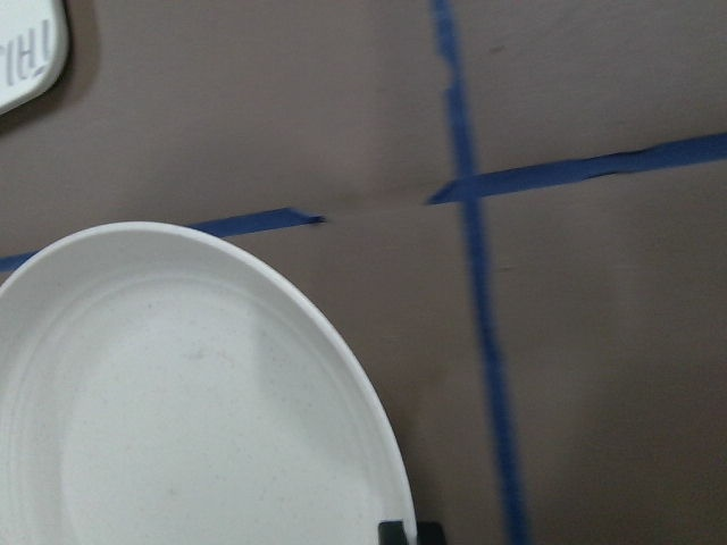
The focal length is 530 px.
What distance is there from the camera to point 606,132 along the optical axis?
213 mm

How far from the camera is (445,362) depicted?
0.788ft

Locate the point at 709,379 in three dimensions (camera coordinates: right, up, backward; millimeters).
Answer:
(134, -42, -203)

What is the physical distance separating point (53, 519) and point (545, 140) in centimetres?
27.3

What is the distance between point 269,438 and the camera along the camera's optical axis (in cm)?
19.7

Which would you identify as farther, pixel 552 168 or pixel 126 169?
pixel 126 169

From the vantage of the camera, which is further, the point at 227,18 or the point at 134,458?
the point at 227,18

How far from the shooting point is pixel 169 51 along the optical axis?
0.293m

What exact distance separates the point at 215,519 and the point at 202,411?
0.140 ft

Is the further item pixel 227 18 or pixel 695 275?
pixel 227 18

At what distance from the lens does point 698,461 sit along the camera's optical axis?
20.6 centimetres

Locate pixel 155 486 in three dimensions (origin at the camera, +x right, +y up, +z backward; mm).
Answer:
(-87, -90, -218)

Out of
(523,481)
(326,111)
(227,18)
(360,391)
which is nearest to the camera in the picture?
(360,391)

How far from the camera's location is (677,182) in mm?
204

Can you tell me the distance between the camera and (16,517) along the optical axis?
0.233 meters

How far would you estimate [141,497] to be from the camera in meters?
0.222

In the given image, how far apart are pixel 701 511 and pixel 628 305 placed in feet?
0.279

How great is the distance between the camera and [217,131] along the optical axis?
283mm

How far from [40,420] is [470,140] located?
0.228 metres

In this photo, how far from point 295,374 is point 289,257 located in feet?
0.296

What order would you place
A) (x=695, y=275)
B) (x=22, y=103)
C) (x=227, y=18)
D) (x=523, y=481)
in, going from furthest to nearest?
(x=22, y=103)
(x=227, y=18)
(x=523, y=481)
(x=695, y=275)

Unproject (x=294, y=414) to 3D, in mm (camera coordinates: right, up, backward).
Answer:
(-26, -53, -192)

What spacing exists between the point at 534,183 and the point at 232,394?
5.95 inches
